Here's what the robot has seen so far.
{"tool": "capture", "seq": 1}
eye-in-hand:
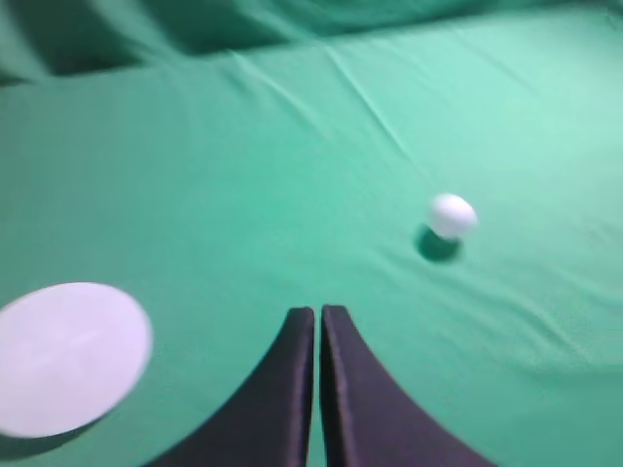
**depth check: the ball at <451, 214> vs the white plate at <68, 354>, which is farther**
ball

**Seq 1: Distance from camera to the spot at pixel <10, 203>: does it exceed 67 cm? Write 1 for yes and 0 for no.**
0

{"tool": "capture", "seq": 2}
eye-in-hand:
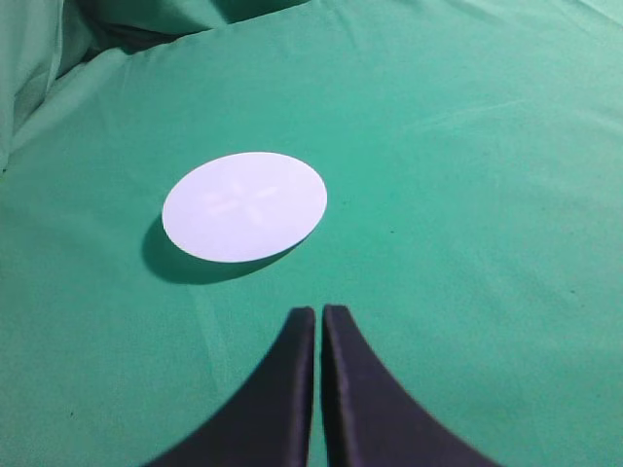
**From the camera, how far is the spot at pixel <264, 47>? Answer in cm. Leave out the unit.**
57.7

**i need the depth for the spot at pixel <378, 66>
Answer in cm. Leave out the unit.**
47.8

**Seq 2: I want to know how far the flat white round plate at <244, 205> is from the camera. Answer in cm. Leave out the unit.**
34.2

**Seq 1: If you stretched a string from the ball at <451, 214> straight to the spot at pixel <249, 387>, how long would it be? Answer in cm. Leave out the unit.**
35.9

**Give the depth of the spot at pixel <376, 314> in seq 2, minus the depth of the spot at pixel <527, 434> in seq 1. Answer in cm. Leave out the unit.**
-6.8

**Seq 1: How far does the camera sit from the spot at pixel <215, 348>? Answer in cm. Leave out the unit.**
36.2

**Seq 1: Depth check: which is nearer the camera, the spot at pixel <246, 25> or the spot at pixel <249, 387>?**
spot at pixel <249, 387>

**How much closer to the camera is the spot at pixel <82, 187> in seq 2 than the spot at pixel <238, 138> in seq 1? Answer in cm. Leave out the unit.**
11.8

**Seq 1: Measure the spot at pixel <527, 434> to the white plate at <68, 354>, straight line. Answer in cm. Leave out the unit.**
32.4

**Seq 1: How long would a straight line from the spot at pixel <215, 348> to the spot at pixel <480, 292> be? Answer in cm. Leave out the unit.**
22.2

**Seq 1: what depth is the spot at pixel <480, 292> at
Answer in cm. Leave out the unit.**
40.6

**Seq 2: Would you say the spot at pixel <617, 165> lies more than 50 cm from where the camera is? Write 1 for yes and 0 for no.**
0

